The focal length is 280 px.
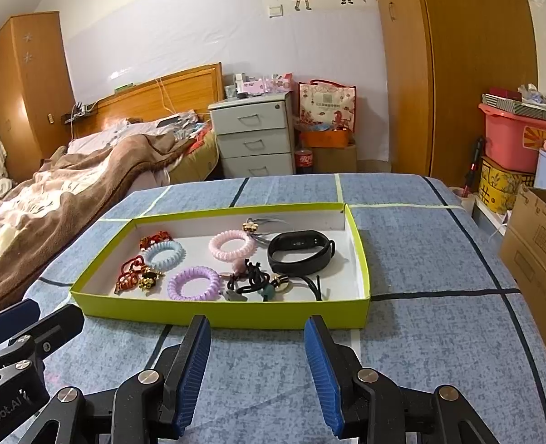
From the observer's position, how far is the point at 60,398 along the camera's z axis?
0.051 m

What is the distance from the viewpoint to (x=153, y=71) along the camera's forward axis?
5.638 ft

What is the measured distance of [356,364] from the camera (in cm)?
8.1

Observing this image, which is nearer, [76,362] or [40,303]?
[76,362]

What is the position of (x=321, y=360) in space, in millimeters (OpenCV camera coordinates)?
(17, 47, 86)

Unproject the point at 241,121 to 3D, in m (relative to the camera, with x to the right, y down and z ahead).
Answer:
(-0.154, -0.512, 1.354)

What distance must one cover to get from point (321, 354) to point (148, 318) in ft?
0.595

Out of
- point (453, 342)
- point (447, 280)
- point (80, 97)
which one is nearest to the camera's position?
point (453, 342)

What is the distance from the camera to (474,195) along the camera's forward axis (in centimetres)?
90.9

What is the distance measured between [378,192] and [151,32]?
2071 mm

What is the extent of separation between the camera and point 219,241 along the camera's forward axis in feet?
1.038

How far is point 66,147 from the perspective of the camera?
1.812 meters

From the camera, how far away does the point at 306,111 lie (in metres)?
1.573

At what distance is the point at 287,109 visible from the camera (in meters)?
1.345

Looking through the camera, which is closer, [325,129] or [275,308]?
[275,308]

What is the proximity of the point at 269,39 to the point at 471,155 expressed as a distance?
135.2 cm

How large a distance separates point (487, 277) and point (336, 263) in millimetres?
162

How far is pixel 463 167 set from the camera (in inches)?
36.30

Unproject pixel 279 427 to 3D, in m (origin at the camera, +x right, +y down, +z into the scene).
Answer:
(0.006, 0.123, 0.136)

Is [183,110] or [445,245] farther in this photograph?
[183,110]

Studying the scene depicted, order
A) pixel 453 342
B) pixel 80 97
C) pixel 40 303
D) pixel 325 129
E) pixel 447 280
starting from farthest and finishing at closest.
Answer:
pixel 80 97 → pixel 325 129 → pixel 40 303 → pixel 447 280 → pixel 453 342

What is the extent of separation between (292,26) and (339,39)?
30.3 cm

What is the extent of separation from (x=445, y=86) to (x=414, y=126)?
308mm
